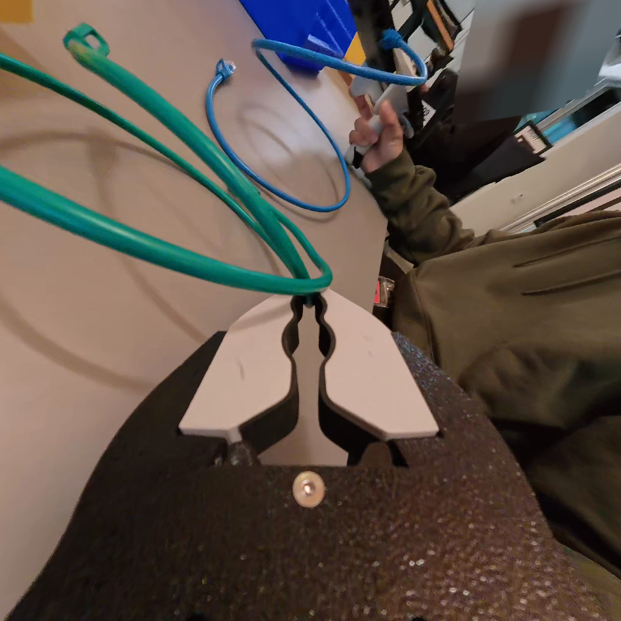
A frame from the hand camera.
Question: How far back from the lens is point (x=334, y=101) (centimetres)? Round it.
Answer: 55 cm

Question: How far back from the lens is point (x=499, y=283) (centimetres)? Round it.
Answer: 38 cm

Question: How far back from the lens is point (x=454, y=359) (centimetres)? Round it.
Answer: 32 cm

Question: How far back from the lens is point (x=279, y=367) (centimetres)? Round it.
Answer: 8 cm

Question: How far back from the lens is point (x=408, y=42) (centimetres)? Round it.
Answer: 444 cm

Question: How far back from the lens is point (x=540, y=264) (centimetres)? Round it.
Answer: 38 cm

